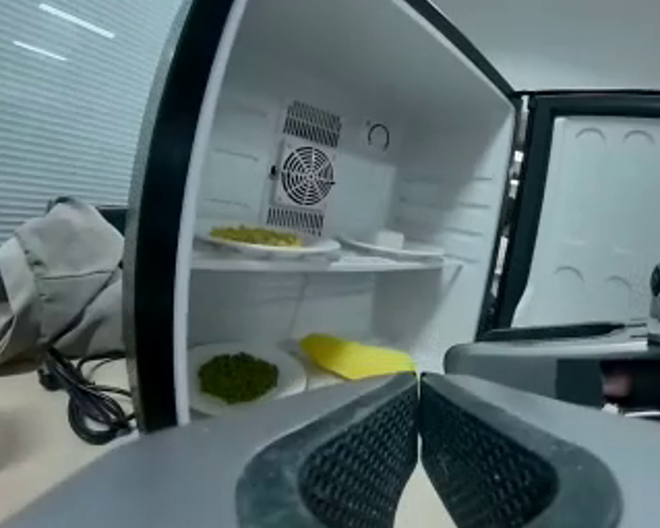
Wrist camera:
### Between point (x=625, y=222) and point (x=456, y=224), which is nearer the lens?
point (x=625, y=222)

### From the viewpoint of this shot, is point (x=518, y=417) under 3cm away? Answer yes or no.
no

### Which one's further back, point (x=590, y=359) or point (x=468, y=259)?
point (x=468, y=259)

### Compare point (x=576, y=442) with point (x=466, y=355): which one is closer to the camera?
point (x=576, y=442)

